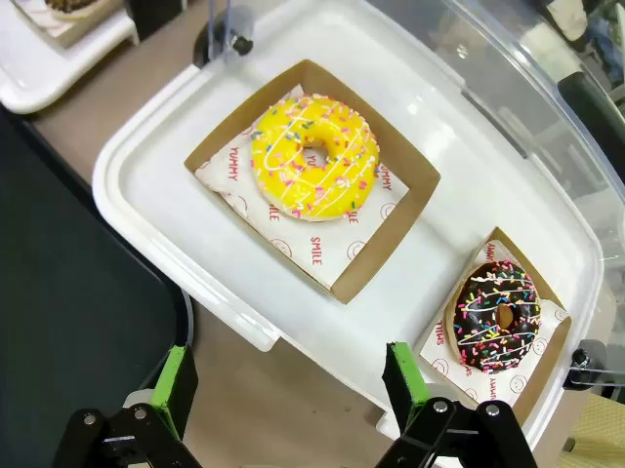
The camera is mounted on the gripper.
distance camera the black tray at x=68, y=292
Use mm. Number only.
214
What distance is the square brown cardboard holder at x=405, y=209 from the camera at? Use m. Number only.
0.263
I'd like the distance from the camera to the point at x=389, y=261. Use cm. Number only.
27.2
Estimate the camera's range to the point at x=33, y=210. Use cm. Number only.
21.4
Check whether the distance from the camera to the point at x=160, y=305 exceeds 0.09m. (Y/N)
Y.
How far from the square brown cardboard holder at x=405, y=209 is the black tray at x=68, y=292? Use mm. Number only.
263
